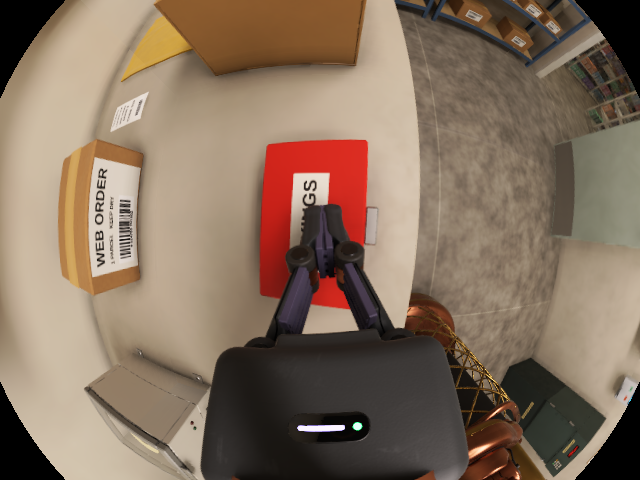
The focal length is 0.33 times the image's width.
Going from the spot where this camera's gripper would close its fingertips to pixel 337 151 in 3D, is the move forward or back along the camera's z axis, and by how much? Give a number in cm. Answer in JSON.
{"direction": "forward", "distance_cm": 2.3}

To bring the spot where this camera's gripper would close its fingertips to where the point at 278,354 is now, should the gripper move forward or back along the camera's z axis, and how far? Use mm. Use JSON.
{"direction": "back", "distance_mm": 84}

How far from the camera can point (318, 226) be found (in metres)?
0.119

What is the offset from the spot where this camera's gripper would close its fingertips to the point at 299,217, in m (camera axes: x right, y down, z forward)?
(-0.020, -0.013, 0.034)

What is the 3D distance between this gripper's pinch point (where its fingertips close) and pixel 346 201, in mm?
38

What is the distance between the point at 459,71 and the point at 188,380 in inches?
82.88

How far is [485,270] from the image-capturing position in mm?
1100

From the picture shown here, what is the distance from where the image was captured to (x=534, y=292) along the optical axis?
108.8cm

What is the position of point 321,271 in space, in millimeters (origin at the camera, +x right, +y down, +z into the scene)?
(1, 17, 116)

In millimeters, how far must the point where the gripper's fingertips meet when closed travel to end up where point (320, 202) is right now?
37

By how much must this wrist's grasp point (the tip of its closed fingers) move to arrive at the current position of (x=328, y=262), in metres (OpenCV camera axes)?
(0.002, 0.018, -0.025)

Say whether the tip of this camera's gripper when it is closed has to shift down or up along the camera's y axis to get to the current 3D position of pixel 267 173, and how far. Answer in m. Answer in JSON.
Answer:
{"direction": "up", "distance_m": 0.052}

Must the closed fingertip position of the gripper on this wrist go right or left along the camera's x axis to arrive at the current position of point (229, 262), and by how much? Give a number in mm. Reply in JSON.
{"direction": "left", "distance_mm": 111}

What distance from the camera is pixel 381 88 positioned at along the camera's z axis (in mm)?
209

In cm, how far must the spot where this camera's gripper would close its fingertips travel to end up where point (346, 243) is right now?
3.4

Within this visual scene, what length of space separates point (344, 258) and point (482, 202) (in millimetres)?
1440

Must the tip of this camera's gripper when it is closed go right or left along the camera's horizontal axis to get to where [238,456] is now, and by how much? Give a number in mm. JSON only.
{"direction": "left", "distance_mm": 22}

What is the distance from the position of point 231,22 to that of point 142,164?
0.241m

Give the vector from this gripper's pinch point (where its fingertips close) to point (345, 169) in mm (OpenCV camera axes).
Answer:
(17, -50, 22)

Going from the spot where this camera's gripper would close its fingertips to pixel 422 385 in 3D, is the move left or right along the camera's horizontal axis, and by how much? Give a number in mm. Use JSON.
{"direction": "right", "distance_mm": 23}
